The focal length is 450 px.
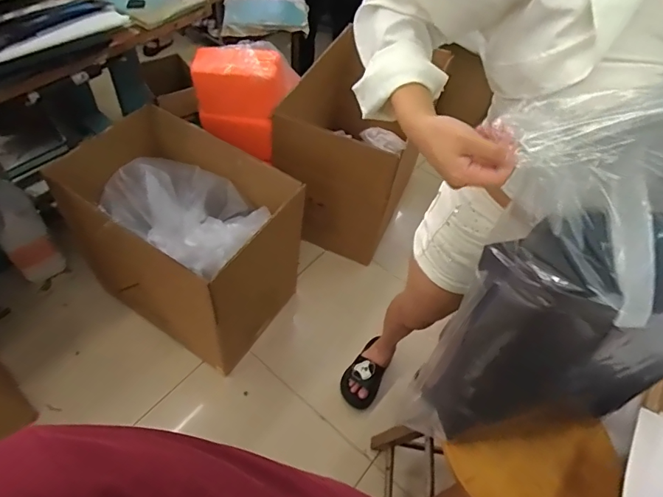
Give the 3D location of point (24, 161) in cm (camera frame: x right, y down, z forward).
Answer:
(-134.6, -38.0, 185.7)

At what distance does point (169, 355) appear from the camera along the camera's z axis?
1.452m

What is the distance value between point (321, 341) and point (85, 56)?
1.117m

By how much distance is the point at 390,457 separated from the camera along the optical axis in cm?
125.4

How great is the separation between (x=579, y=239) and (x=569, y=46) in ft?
0.665

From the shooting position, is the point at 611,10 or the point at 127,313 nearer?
the point at 611,10

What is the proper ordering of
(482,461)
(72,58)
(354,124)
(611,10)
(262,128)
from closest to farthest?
(611,10), (482,461), (72,58), (262,128), (354,124)

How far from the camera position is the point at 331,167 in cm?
154.1

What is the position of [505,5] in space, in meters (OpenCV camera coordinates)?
(0.196, -0.276, 0.523)

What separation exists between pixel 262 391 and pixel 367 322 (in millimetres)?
450

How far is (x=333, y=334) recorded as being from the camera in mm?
1570

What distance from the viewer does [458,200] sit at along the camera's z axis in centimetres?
74.0

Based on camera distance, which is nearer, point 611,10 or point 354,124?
point 611,10

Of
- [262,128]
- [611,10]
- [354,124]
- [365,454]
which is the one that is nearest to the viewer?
[611,10]

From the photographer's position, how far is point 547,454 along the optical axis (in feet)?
2.516

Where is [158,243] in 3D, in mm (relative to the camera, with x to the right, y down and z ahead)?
(-507, -14, 1265)

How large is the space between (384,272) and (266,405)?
2.271 feet

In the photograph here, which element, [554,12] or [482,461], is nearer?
[554,12]

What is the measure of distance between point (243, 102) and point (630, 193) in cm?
122.0

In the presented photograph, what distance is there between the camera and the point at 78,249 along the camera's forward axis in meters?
1.507

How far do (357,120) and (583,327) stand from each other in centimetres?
163.7

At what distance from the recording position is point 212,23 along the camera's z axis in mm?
2510

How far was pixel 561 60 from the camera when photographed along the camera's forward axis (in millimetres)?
502
